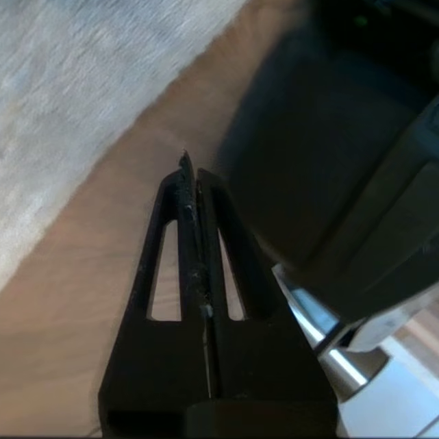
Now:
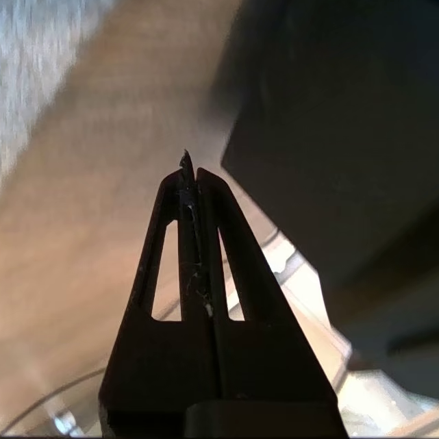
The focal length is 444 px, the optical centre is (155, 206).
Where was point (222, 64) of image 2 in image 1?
[230, 125]
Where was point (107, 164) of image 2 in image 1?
[153, 171]
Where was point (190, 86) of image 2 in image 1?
[210, 133]
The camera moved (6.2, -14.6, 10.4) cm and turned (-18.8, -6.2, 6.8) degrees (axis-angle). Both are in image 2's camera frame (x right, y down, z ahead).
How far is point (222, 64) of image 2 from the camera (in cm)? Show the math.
Same point in image 1: (230, 125)
Lens distortion: small
Without the rotation = (230, 125) rotated by (18.8, 6.2, -6.8) degrees = (273, -59)
Disparity in y = -59 − 64 = -123 px
Pixels from centre = -59 − 206 = -265 px
Depth = (focal length × move down − pixels from centre × move ahead) ÷ disparity = (444 × (-14.6) − (-265) × 10.4) ÷ (-123) = (-6482.4 − (-2756)) ÷ (-123) = -3726.4 ÷ (-123) = 30.3 cm
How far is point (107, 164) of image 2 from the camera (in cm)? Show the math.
Same point in image 1: (153, 171)
Lens distortion: small
Without the rotation = (153, 171) rotated by (18.8, 6.2, -6.8) degrees = (190, 12)
Disparity in y = 12 − 164 = -152 px
Pixels from centre = 12 − 206 = -194 px
Depth = (focal length × move down − pixels from centre × move ahead) ÷ disparity = (444 × (-14.6) − (-194) × 10.4) ÷ (-152) = (-6482.4 − (-2017.6)) ÷ (-152) = -4464.8 ÷ (-152) = 29.4 cm
